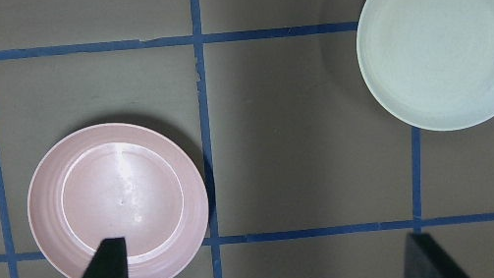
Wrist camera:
tool tip to the cream plate at pixel x=448, y=41 along axis = 35 centimetres
fingertip-to-pink plate at pixel x=114, y=179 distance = 40 centimetres
alignment offset from the tool axis to the cream plate at pixel x=448, y=41 = 23 centimetres right, then 7 centimetres up
